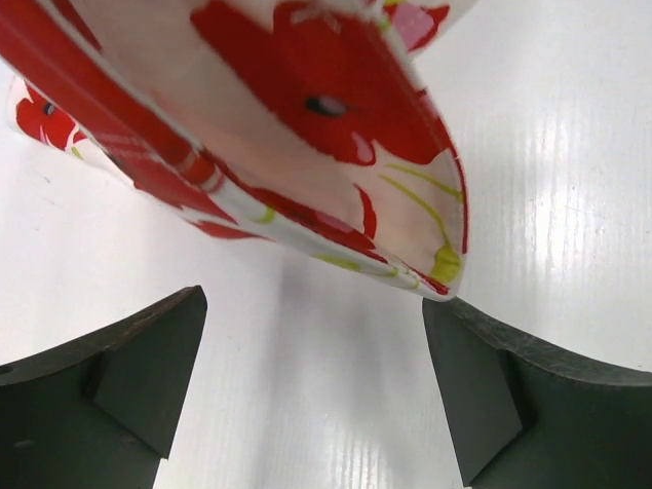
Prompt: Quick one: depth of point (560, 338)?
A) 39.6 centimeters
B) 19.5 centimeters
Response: B)

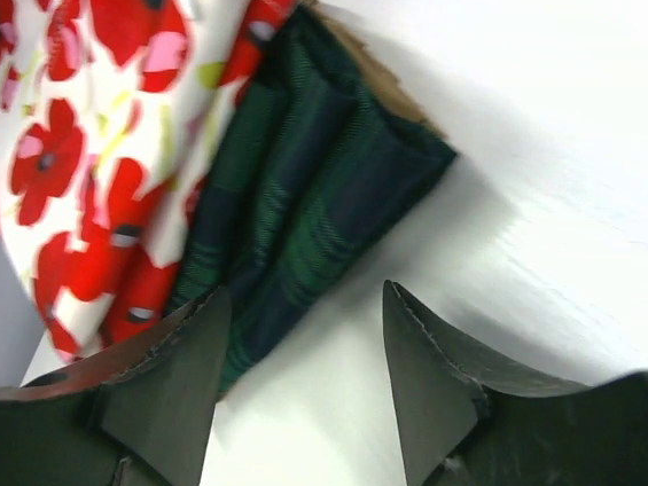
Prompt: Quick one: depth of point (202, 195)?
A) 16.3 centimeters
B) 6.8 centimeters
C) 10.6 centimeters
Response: A)

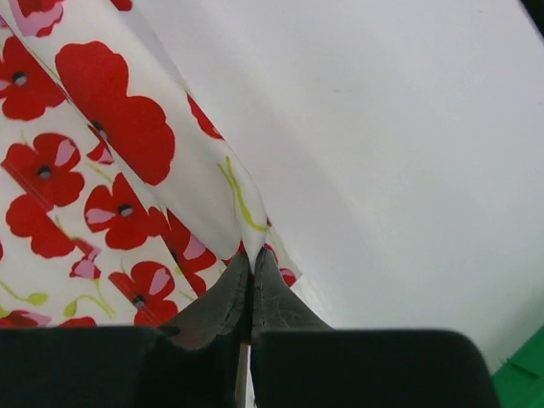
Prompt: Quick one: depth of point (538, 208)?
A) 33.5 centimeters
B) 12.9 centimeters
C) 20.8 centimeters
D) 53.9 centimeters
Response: A)

